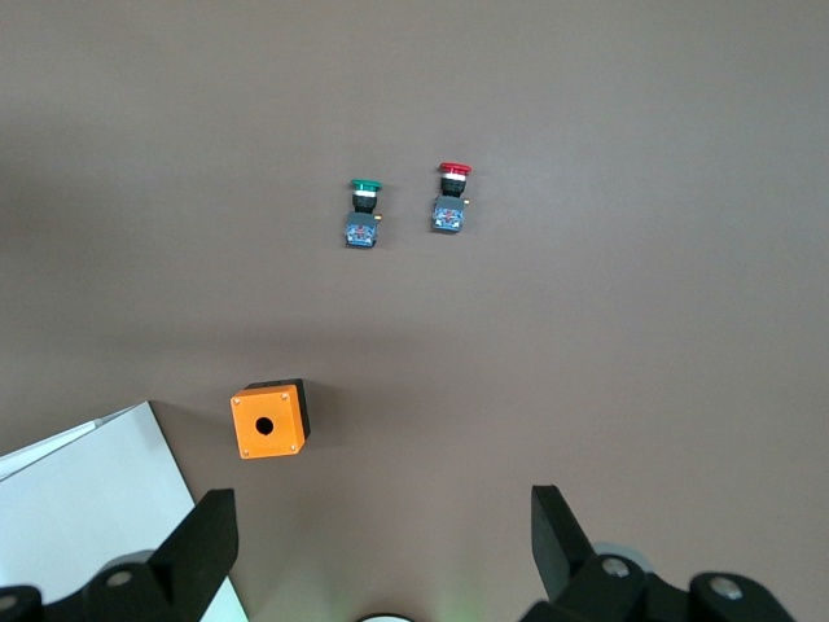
depth reading for the orange box (cm): 61.3
gripper opening for the orange box (cm): 8.6
